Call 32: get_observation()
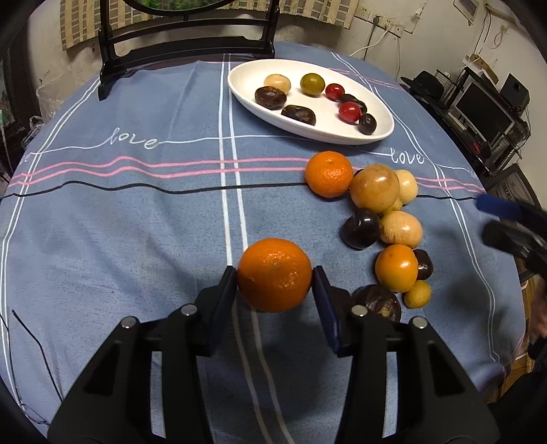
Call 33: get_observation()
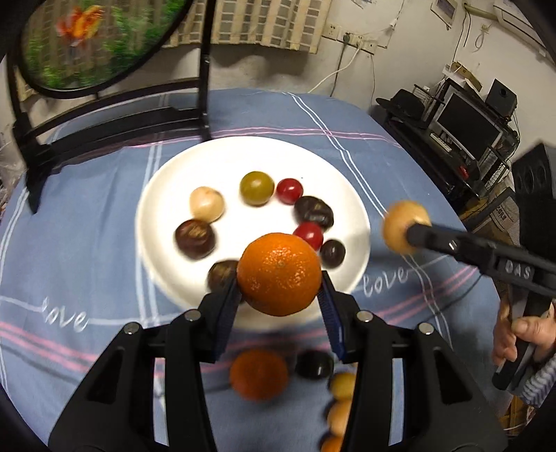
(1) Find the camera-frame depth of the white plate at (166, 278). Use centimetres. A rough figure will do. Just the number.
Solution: 16
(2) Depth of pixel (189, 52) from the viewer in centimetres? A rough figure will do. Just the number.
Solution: 62
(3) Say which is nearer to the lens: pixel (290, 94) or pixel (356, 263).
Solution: pixel (356, 263)
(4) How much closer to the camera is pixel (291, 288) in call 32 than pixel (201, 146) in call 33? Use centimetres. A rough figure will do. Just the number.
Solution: 16
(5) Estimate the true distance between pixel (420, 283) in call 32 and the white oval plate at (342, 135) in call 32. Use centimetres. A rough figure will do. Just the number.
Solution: 16
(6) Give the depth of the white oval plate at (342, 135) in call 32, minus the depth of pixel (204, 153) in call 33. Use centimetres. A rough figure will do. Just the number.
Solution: -7
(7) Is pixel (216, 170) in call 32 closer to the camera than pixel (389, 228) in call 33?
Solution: Nope
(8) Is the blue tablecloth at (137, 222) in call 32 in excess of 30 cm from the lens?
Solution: Nope
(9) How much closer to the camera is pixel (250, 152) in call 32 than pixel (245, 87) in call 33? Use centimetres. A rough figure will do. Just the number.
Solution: 64
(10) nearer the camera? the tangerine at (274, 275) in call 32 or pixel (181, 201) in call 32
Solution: tangerine at (274, 275) in call 32
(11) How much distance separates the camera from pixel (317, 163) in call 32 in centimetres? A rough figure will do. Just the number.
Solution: 18
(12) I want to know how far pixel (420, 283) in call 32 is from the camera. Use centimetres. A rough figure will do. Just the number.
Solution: 14
